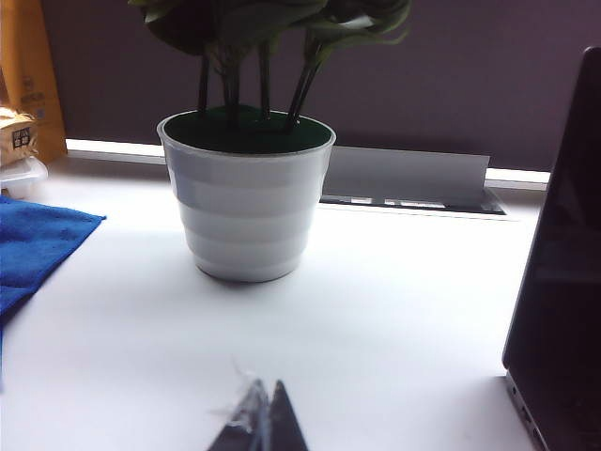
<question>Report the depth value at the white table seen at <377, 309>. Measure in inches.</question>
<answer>14.9 in.</answer>
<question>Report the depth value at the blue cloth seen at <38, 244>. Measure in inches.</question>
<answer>16.9 in.</answer>
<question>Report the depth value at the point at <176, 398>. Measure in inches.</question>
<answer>11.0 in.</answer>
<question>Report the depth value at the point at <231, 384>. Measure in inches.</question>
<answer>11.5 in.</answer>
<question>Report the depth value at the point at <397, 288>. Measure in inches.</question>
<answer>16.1 in.</answer>
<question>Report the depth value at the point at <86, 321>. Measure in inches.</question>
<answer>13.4 in.</answer>
